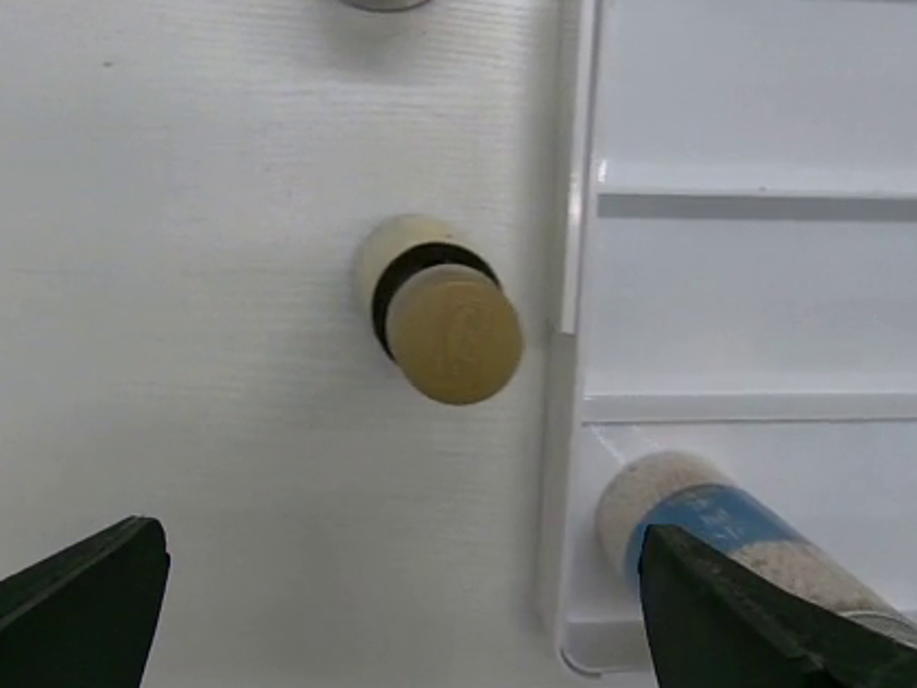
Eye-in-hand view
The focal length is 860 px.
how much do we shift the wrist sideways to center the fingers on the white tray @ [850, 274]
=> Right: 17.0 cm
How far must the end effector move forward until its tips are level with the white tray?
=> Around 18.4 cm
